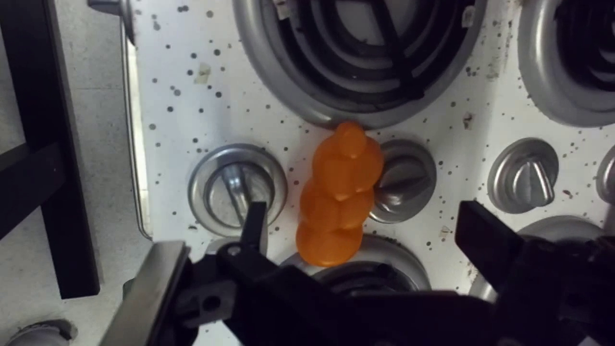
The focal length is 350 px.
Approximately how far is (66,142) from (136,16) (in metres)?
0.643

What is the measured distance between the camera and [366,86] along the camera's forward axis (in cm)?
19.8

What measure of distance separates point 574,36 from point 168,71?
23.6 cm

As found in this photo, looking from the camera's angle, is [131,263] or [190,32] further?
[131,263]

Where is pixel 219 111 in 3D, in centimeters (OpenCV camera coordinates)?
(-4.7, -3.3, 18.7)

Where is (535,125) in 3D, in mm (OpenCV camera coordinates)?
(157, -33, 243)

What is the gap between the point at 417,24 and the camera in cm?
19.6

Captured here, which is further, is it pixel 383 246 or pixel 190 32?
pixel 383 246

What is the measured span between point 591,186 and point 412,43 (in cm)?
19.7

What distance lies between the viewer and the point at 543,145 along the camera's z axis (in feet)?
0.806

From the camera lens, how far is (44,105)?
0.653 metres

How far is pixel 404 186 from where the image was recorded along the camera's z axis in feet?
0.733

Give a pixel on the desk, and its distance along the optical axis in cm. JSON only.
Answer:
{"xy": [220, 120], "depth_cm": 18.8}

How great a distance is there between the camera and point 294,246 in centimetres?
22.5

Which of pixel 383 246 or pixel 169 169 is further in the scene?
pixel 383 246

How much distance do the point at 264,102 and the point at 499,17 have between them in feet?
0.496

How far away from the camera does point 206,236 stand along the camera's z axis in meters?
0.206

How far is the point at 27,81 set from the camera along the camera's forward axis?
636 millimetres
